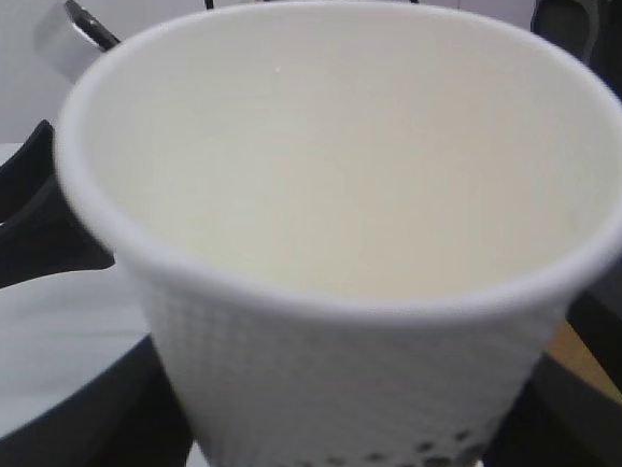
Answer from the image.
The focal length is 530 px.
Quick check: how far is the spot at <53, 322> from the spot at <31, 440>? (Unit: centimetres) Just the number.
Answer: 33.8
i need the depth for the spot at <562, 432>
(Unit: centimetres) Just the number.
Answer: 7.3
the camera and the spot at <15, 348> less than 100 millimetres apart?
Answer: nope
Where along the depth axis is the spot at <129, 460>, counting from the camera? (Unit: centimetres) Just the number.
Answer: 7.9
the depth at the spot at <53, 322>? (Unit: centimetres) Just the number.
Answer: 37.5
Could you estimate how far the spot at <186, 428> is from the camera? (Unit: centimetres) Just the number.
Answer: 10.1
